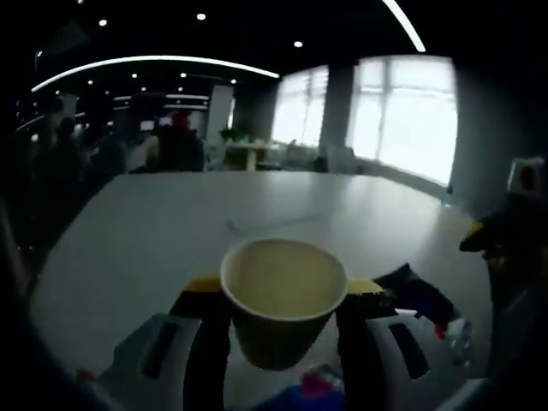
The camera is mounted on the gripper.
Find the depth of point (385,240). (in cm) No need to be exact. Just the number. 42
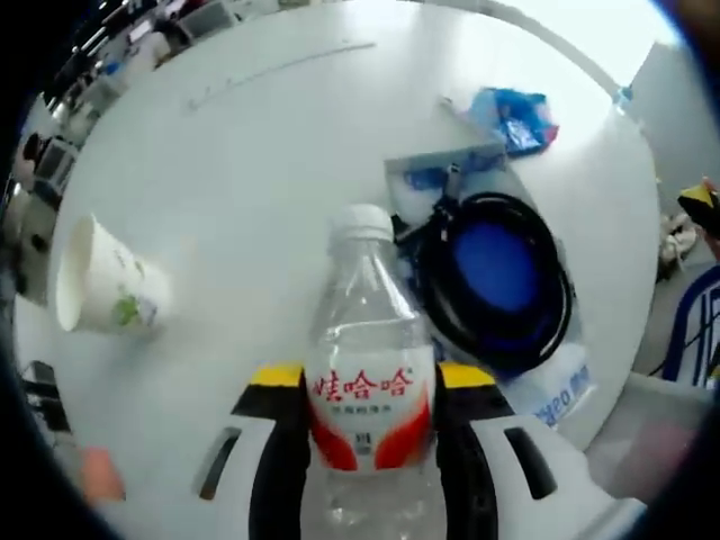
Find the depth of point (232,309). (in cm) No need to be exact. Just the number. 13
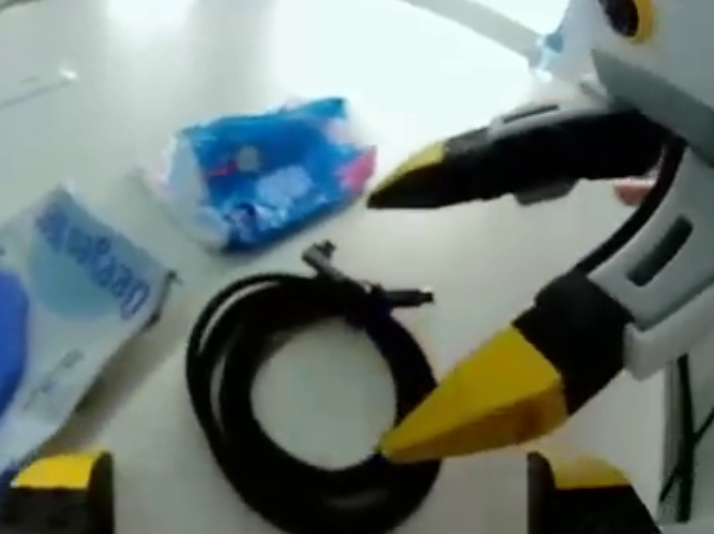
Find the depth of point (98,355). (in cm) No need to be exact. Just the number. 12
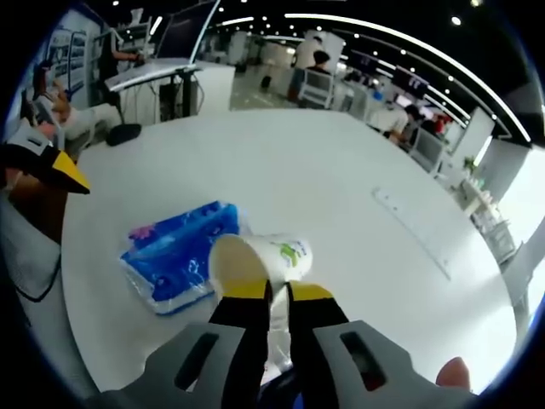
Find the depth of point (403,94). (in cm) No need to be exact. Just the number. 199
